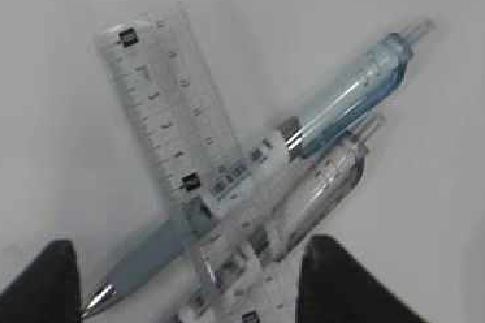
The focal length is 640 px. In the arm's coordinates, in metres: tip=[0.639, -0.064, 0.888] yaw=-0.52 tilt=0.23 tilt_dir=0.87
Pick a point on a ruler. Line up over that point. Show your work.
Ruler: pixel (165, 87)
Going straight down, the gripper lands at: (170, 150)
Error right in the image ≈ -0.002 m
Error up in the image ≈ 0.019 m
Image right, in the arm's axes = (cos(yaw), sin(yaw)) = (cos(-0.52), sin(-0.52)) = (0.868, -0.497)
Image up, in the arm's axes = (-sin(yaw), cos(yaw)) = (0.497, 0.868)
Move = error right * image right + error up * image up = -0.002 * (0.868, -0.497) + 0.019 * (0.497, 0.868) = (0.008, 0.017) m
New position = tip + move = (0.639, -0.064) + (0.008, 0.017) = (0.647, -0.047) m
Distance to move = sqrt(0.008^2 + 0.017^2) = 0.019 m
Lined up to begin with (within 0.02 m)? 0.019 < 0.02, so yes
